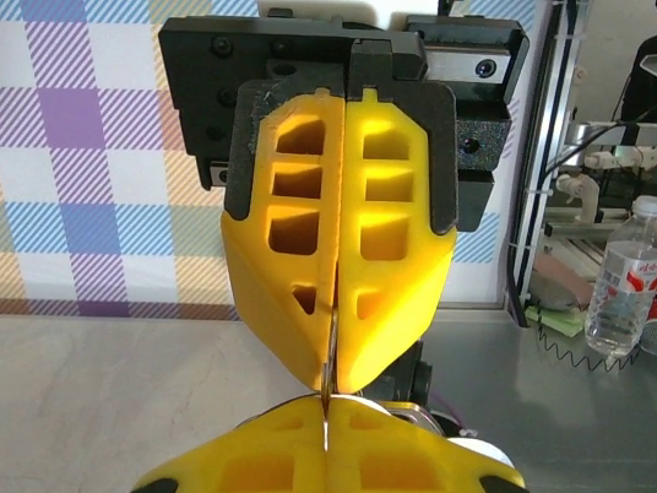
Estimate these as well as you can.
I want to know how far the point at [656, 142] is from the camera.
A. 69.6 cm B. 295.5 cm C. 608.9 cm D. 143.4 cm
A
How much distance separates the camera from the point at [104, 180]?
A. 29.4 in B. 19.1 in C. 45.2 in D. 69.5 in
A
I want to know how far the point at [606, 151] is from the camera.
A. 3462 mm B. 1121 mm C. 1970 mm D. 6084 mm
B
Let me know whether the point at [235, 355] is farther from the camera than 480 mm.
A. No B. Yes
B
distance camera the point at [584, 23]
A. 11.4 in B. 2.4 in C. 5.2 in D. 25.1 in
D
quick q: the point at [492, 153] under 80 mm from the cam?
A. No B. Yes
A
